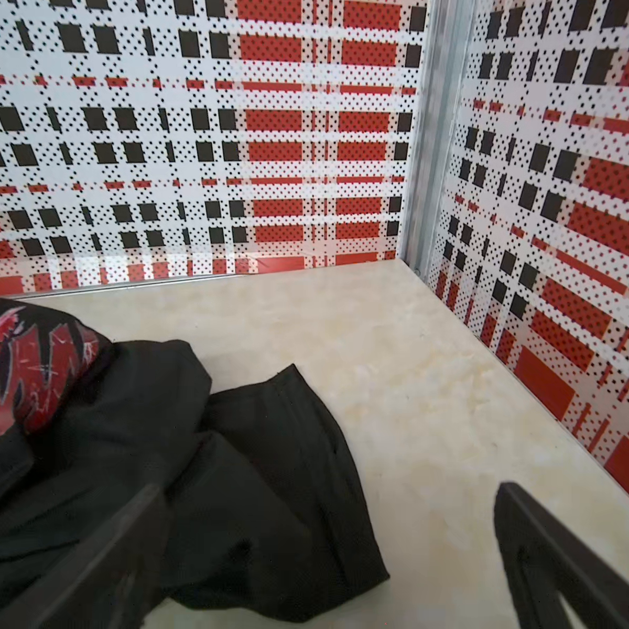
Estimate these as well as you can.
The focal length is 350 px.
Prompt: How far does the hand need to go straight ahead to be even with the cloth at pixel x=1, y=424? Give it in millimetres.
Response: about 45 millimeters

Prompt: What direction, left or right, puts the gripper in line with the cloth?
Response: left

